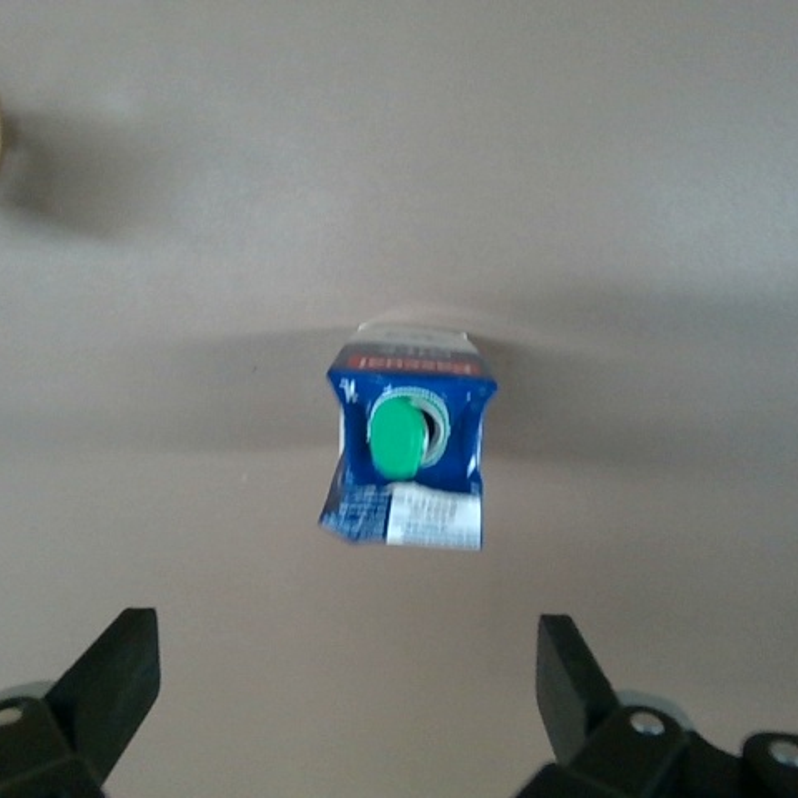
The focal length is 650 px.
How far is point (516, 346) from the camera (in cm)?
44.2
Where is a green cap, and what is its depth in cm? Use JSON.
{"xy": [396, 424], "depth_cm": 24.9}
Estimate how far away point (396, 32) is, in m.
0.401
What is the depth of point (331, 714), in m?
0.512
